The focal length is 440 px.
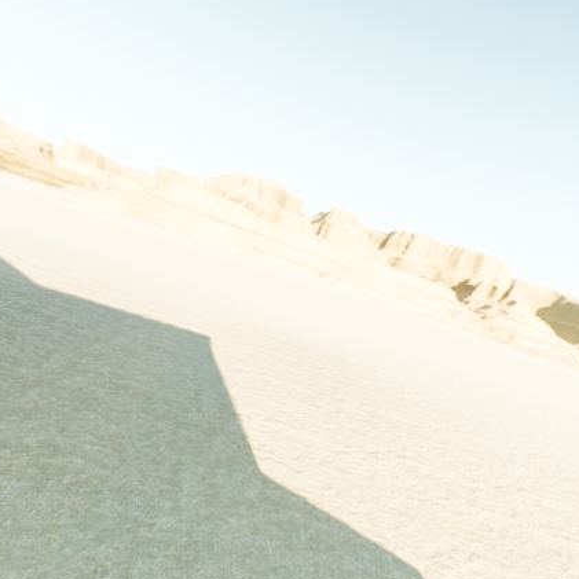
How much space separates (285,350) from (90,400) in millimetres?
11161

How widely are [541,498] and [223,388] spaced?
9.33m

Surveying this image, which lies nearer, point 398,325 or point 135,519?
point 135,519

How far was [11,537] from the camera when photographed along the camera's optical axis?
5.57 meters

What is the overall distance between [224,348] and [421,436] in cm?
750

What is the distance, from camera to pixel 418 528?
8.72 metres

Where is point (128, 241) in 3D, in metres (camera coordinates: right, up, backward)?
(-15.62, 4.78, -43.53)

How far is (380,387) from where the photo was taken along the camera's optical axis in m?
18.9

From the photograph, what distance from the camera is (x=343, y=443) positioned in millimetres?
11602

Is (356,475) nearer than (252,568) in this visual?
No

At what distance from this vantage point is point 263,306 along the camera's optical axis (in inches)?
1219

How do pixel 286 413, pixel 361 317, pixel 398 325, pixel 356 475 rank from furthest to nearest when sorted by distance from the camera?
pixel 398 325
pixel 361 317
pixel 286 413
pixel 356 475

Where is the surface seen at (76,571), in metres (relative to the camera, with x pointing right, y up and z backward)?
(-2.41, -3.19, -5.40)

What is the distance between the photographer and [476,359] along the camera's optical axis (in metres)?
43.6

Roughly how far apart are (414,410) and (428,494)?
6.94 m

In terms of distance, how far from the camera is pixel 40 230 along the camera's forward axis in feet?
102

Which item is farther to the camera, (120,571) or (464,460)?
(464,460)

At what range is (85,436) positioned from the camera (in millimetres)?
8119

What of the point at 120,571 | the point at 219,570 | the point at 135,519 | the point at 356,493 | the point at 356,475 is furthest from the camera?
the point at 356,475

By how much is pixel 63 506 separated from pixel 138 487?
3.75 feet

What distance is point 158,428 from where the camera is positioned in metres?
9.25

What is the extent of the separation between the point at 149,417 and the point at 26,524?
3769 millimetres

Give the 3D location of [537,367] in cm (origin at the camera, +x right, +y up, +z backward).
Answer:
(3407, -1069, -5990)
